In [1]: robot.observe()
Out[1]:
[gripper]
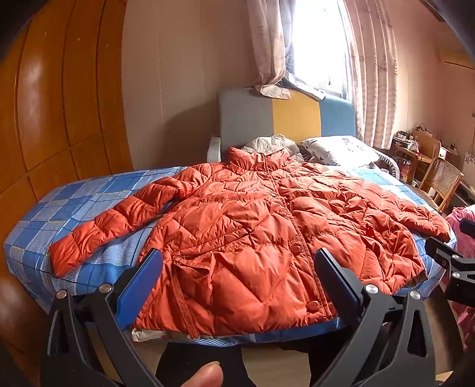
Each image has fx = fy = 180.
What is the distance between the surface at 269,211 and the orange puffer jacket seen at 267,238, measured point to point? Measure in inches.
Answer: 3.4
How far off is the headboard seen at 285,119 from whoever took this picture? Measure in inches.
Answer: 47.2
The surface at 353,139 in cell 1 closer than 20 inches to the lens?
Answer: no
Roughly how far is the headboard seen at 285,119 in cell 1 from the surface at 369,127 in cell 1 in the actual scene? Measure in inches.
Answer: 34.6
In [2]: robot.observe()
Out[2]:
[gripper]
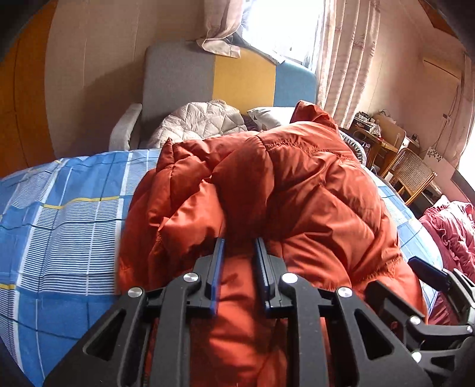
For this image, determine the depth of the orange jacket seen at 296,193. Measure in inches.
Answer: 4.1
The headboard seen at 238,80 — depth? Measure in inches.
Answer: 34.5
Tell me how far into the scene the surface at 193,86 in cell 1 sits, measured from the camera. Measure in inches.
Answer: 52.5
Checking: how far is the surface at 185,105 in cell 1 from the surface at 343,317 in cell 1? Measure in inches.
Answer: 65.7
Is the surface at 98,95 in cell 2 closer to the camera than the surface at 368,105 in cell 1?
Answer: yes
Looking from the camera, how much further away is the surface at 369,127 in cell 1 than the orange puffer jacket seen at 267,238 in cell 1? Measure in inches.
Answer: 38.5
